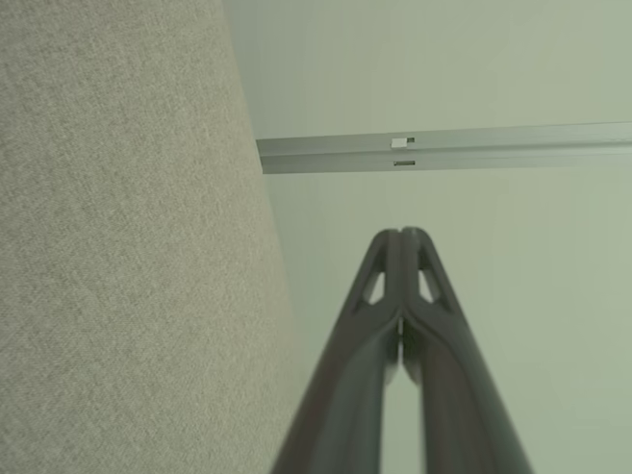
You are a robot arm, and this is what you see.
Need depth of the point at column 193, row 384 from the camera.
About 299 mm.
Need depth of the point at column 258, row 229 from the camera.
About 420 mm.
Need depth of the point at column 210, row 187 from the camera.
About 325 mm.
